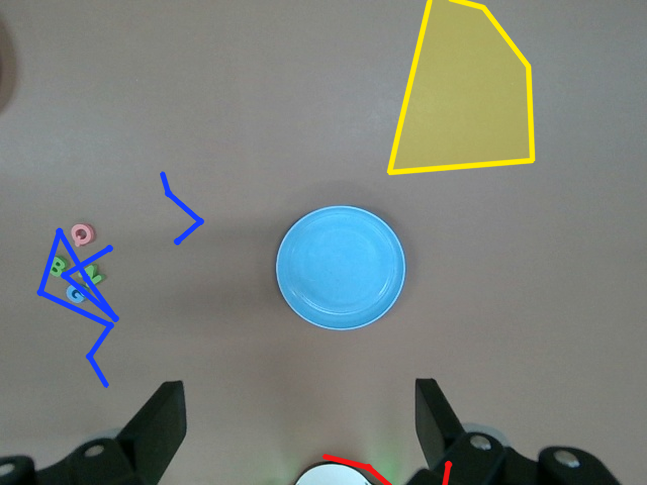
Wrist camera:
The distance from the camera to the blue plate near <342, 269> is 0.619m.
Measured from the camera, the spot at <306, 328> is 0.652m away.
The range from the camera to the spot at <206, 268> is 0.637m.
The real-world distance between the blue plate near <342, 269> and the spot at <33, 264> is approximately 0.517m.
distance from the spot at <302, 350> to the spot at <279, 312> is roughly 0.077m
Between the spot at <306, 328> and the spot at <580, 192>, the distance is 0.474m.
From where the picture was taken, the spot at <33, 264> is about 0.650m away.
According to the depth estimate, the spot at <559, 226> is 0.596m from the camera.
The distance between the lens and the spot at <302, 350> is 0.660m.
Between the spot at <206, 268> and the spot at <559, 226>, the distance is 0.558m.
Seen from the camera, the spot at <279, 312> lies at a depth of 0.648m.
